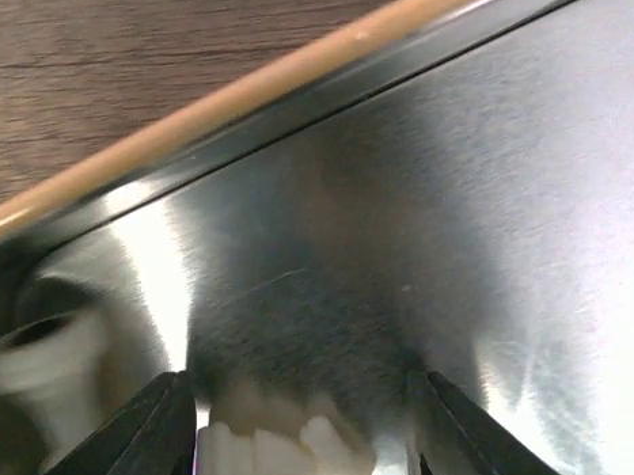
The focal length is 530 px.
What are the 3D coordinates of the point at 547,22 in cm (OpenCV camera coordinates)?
(3.9, -3.7, 9.0)

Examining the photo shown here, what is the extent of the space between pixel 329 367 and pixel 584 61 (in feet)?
0.231

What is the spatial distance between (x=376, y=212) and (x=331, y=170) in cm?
1.1

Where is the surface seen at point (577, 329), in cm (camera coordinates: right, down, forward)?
(4.6, 1.6, 9.7)

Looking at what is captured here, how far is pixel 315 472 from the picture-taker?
0.097 m

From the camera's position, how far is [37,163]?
0.341ft

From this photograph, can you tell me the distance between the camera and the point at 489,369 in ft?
0.326

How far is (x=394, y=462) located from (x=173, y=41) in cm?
9.1

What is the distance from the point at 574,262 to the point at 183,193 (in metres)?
0.072

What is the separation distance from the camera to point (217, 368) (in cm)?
10.3

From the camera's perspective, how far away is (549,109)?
92 mm

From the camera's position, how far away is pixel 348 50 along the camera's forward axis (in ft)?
0.154

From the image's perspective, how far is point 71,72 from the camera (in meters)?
0.101

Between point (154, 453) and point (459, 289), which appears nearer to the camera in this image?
point (154, 453)

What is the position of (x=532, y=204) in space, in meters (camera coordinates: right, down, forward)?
(0.038, -0.006, 0.095)

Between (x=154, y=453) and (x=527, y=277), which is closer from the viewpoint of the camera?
(x=154, y=453)

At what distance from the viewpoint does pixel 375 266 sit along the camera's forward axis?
9.8cm

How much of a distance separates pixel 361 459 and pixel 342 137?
0.060 m

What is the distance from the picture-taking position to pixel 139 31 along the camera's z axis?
3.89 inches

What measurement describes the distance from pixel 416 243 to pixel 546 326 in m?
0.028
